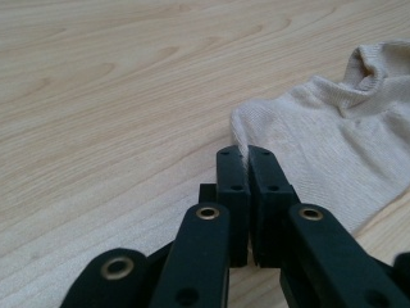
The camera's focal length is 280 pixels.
Prompt: Work out how far the surface at [378, 210] is from the camera's viewpoint. Reply in plain English.
Response: The image puts the surface at [378, 210] at a depth of 0.128 metres.

Prompt: Tell me the distance between the camera and the sock seen at [353, 141]. Reply in plain English.
Response: Along the camera's viewing axis, the sock seen at [353, 141] is 0.150 metres out.

Prompt: In terms of depth, which comes first from the camera: the surface at [14, 31] or the surface at [329, 189]? Reply in plain English.
Response: The surface at [14, 31] and the surface at [329, 189] differ in depth, and the closer of them is the surface at [329, 189].

Prompt: Any idea how far the surface at [14, 31] is from the sock seen at [353, 141]? Reply in plain English.
Response: The actual distance between the surface at [14, 31] and the sock seen at [353, 141] is close to 0.254 metres.

Prompt: Is it the surface at [250, 109] or the surface at [384, 144] that's closer to the camera? Reply in plain English.
Response: When the surface at [250, 109] and the surface at [384, 144] are compared by distance to the camera, the closer is the surface at [250, 109].

Prompt: Which is farther from the spot the photo was taken from, the surface at [32, 280] or the surface at [307, 74]? Reply in plain English.
Response: Between the surface at [307, 74] and the surface at [32, 280], the one that lies farther from the camera is the surface at [307, 74].

